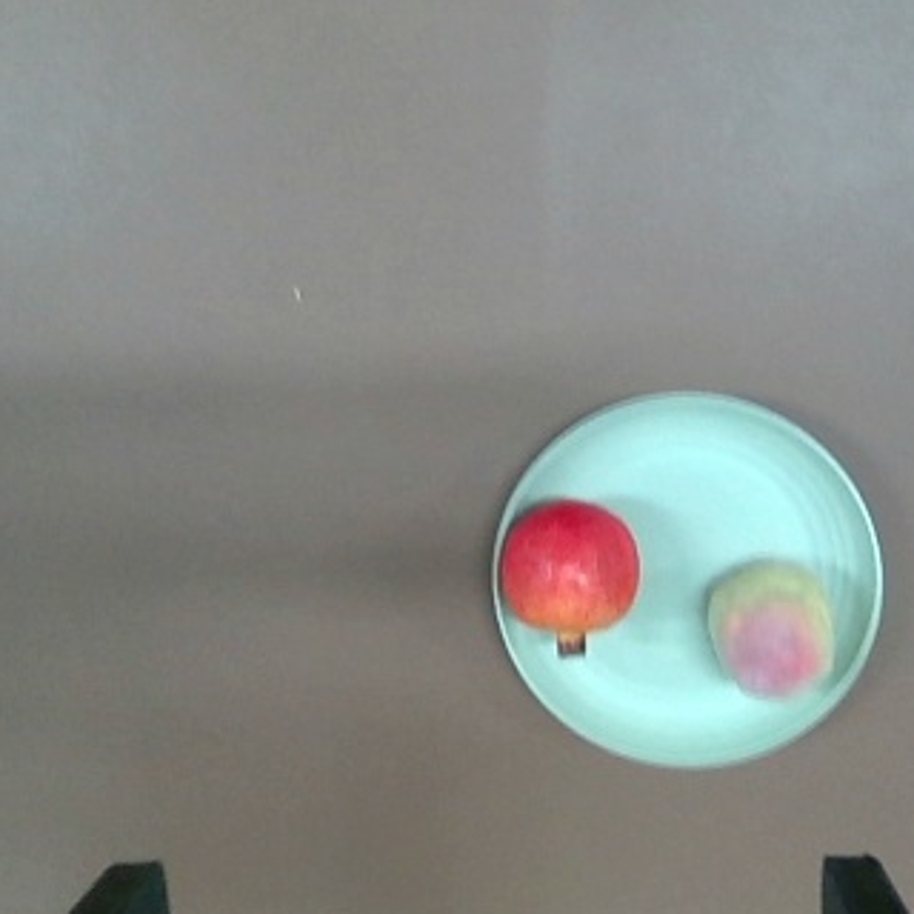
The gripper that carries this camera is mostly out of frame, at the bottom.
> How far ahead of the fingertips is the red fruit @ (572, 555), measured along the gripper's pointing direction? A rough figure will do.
44 centimeters
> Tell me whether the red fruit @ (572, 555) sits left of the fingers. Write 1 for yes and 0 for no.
0
